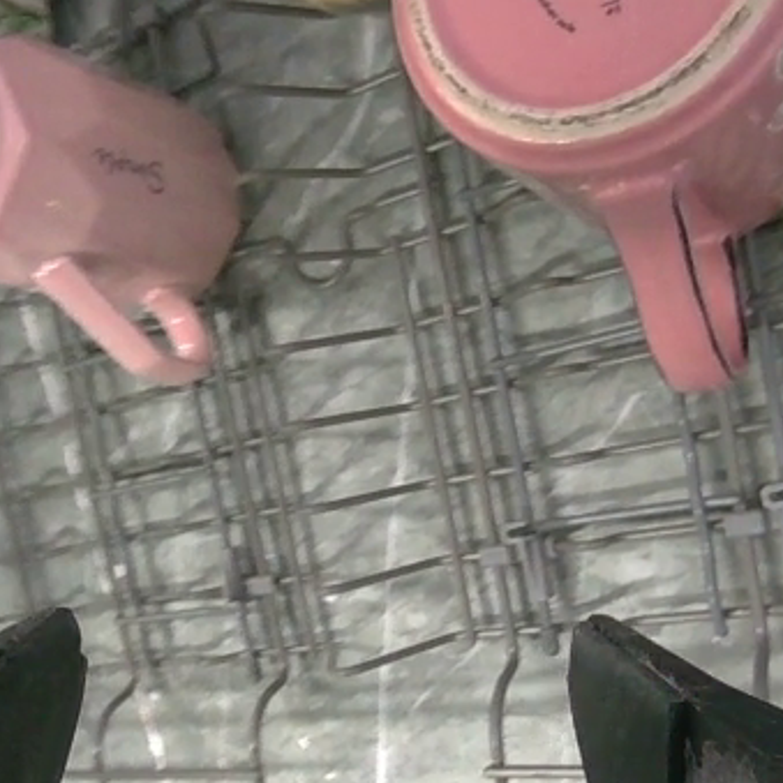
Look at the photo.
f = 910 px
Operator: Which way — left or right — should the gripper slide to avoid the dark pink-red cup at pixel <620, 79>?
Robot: left
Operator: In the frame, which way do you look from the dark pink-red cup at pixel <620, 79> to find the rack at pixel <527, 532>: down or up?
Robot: down
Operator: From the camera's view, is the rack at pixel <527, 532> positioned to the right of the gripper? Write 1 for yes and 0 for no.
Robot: 1
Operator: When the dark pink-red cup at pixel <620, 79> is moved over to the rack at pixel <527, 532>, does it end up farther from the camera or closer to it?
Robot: farther
